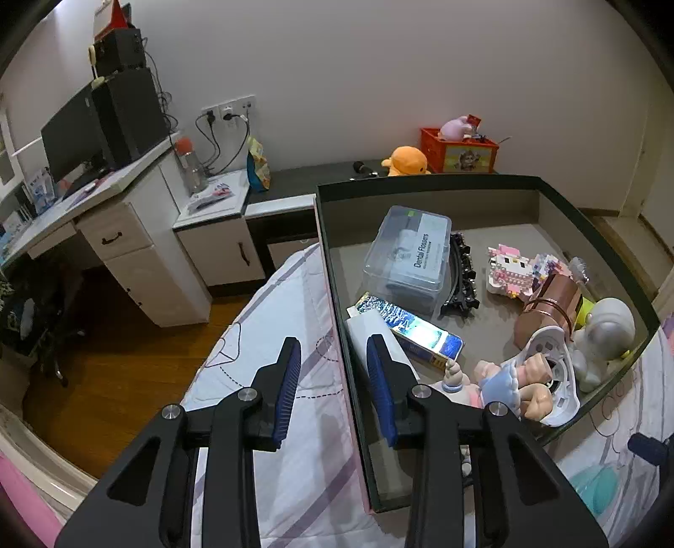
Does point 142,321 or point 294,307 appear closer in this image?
point 294,307

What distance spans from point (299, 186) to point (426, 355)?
958 millimetres

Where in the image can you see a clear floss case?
(407, 257)

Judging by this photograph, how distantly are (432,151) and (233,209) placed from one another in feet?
2.842

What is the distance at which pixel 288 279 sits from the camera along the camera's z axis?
226mm

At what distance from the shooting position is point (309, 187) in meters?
0.982

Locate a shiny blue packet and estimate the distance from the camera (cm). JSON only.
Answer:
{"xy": [415, 333], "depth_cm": 15.8}

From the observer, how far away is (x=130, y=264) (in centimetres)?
76.0

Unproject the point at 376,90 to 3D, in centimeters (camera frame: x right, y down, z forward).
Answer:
(19.6, -80.6, 89.8)

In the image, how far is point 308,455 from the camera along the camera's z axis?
4.95 inches

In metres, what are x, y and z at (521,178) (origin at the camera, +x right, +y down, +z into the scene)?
(0.224, -0.117, 0.228)

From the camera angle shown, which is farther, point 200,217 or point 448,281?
point 200,217

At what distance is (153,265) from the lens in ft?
2.576

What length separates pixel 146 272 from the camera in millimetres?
800

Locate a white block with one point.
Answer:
(374,328)

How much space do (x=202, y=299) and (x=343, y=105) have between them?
1.055 metres

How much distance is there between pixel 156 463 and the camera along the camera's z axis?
0.135 feet

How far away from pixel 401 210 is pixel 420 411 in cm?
18.6

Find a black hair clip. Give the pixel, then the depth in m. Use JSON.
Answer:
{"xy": [461, 274], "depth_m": 0.190}

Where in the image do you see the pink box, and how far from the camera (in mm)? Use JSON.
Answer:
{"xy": [343, 337], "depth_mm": 122}

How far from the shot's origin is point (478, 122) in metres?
0.960

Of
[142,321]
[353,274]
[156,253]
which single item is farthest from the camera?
[142,321]

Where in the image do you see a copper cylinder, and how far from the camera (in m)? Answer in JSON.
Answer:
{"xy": [548, 303], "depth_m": 0.127}
